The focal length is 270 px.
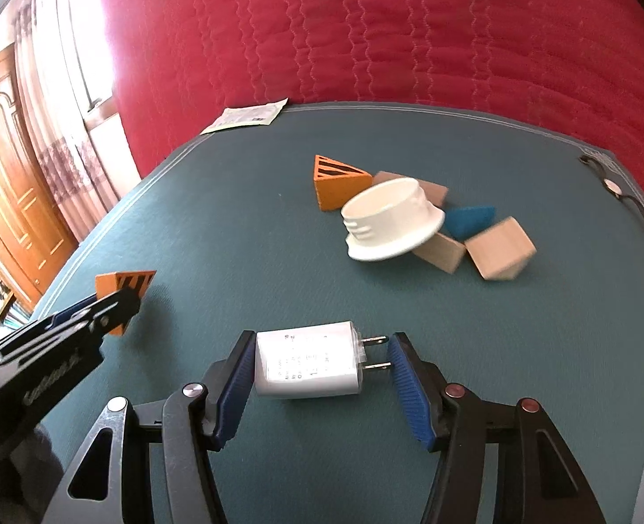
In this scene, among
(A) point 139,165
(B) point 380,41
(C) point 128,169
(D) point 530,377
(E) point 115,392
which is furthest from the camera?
(C) point 128,169

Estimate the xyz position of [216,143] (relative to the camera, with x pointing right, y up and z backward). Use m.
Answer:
(-0.159, 0.180, -0.368)

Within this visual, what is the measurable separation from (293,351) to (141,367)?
0.112 m

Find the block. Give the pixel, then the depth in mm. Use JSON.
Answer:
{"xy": [124, 282], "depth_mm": 144}

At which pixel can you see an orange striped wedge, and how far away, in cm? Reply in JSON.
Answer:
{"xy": [340, 182], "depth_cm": 19.3}

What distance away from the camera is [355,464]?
0.311 ft

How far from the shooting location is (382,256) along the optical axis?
14.6cm

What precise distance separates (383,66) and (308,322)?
1.348 feet

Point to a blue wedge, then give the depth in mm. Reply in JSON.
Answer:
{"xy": [471, 219], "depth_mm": 164}

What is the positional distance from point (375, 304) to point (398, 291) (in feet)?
0.053

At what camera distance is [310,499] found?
0.085m

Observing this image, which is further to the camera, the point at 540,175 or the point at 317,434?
the point at 540,175

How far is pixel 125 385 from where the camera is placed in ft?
0.429

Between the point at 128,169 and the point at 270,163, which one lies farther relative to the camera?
the point at 128,169

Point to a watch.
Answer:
(614,186)

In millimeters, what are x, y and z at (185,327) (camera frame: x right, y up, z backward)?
(-87, -41, -157)

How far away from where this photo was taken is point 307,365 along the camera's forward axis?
0.105 meters

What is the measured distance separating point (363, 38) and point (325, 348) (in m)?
0.448

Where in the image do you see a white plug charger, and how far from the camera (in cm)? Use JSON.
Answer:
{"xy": [309, 365], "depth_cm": 10.5}

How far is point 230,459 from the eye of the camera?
10.0cm

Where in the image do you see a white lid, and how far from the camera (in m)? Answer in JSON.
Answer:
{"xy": [390, 222], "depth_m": 0.144}

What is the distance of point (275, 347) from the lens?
11.1cm

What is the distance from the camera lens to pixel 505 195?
20.1cm
